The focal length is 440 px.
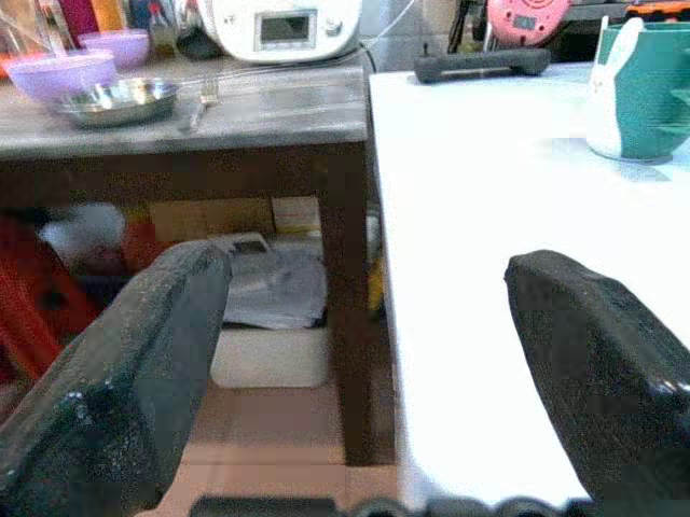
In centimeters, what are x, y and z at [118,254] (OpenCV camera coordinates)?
(-57.8, 0.3, 111.5)

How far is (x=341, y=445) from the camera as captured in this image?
868 mm

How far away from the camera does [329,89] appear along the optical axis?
61.0 cm

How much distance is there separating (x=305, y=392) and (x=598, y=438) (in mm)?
944

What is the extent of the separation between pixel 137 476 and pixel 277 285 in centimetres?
87.6

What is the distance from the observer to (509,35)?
2.110 feet

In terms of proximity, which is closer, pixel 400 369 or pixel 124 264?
pixel 400 369

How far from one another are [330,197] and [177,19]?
68.2cm

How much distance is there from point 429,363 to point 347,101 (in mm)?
437

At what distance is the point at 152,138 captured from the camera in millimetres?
470

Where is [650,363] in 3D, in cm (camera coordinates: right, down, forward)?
(4.3, 1.5, 6.1)

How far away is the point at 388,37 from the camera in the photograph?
98.3cm

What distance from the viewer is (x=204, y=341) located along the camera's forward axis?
84mm

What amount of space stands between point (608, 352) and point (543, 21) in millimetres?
708

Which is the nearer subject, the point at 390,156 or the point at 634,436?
the point at 634,436

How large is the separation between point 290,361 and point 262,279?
0.19 meters

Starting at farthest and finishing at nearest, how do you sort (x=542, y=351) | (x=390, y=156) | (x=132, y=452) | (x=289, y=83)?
(x=289, y=83), (x=390, y=156), (x=542, y=351), (x=132, y=452)

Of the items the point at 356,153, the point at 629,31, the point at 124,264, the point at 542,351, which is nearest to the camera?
the point at 542,351

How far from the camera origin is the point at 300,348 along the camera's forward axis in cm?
92.0

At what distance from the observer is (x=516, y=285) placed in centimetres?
9.9

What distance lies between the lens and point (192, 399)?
0.08 m

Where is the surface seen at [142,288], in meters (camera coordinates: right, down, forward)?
(-0.034, 0.006, 0.074)

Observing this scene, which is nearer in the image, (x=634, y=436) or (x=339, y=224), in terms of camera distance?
(x=634, y=436)
